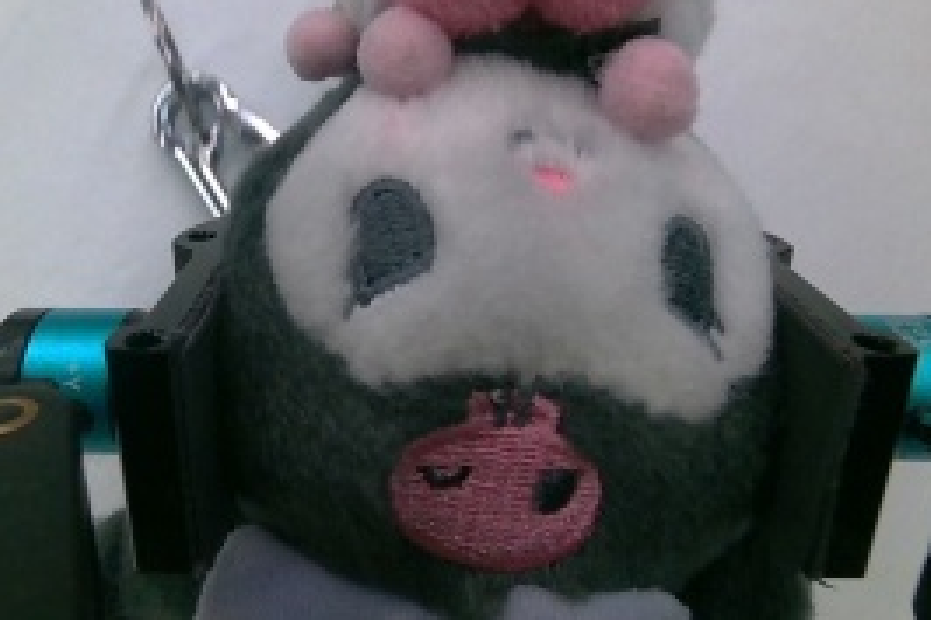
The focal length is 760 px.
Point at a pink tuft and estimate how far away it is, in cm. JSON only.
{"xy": [649, 82], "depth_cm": 6.2}
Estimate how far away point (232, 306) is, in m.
0.069
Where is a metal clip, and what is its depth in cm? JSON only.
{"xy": [204, 124], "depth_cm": 16.5}
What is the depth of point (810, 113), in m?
0.157
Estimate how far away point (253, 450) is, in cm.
6.6
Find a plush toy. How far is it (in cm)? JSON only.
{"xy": [498, 383], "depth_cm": 5.7}
